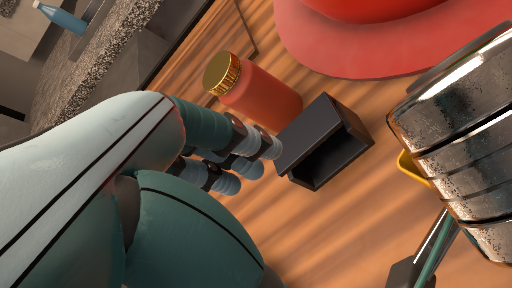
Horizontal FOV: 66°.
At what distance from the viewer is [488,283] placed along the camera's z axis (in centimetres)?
32.7

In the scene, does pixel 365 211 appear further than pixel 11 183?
Yes

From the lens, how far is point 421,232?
38.3 centimetres

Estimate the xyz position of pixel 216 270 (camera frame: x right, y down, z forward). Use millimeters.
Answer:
(-8, 26, 82)

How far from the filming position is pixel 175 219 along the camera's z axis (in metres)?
0.08

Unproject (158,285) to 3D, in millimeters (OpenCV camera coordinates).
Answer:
(-20, 29, 79)

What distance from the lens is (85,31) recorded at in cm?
179.2

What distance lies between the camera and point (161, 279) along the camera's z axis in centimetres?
7.8

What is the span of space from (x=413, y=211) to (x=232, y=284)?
355mm

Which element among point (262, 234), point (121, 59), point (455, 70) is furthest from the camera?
point (121, 59)

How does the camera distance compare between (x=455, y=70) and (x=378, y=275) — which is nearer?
(x=455, y=70)

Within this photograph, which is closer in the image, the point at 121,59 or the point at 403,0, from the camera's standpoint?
the point at 403,0

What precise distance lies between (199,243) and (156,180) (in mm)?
16

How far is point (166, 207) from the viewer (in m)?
0.08

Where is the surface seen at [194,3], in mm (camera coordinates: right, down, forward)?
(-269, -615, 1715)

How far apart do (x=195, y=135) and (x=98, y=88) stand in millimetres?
1656

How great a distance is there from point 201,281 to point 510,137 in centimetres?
9.5

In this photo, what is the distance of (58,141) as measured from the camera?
0.08 metres

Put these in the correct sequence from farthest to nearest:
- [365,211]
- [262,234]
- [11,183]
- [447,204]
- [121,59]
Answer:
[121,59]
[262,234]
[365,211]
[447,204]
[11,183]

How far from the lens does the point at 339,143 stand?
49.0 centimetres

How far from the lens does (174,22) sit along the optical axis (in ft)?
5.76

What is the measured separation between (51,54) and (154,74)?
6.225 ft

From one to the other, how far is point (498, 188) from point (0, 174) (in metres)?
0.13
